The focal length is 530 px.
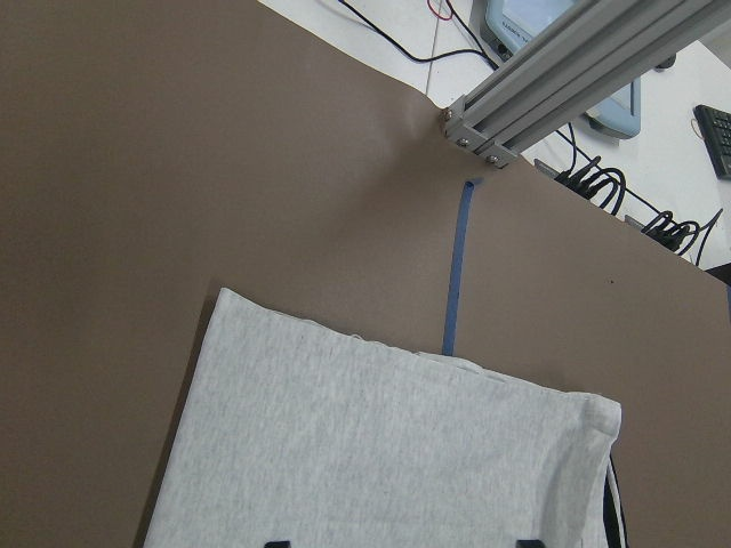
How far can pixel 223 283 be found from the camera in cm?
31.8

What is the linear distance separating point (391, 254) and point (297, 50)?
0.556ft

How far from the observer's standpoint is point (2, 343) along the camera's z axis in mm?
253

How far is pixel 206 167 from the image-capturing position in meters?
0.335

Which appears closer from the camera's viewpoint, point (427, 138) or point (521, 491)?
point (521, 491)

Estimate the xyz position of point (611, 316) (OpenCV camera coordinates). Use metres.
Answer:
(0.233, 0.038, 0.504)

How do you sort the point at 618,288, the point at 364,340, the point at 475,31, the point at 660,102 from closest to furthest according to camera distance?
the point at 364,340
the point at 618,288
the point at 475,31
the point at 660,102

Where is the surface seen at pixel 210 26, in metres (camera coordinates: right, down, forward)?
(-0.107, -0.173, 0.367)

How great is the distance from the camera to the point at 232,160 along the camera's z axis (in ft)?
1.134

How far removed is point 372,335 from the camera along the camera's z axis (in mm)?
363

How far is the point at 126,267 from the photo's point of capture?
0.959 ft

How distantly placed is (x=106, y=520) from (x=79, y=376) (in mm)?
71

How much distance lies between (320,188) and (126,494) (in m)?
0.221

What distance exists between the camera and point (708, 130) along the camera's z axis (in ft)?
3.257

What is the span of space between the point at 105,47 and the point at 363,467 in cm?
30.3

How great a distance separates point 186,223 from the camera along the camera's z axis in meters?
0.318

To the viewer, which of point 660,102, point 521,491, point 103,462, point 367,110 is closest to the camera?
point 103,462

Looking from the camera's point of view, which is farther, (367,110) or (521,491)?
(367,110)

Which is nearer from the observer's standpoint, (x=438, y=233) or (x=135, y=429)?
(x=135, y=429)

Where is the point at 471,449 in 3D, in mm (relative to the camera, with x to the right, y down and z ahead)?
(74, 122, 375)

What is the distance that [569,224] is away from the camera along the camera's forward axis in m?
0.513

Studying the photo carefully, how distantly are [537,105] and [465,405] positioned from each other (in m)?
0.228

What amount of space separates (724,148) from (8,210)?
1152 mm
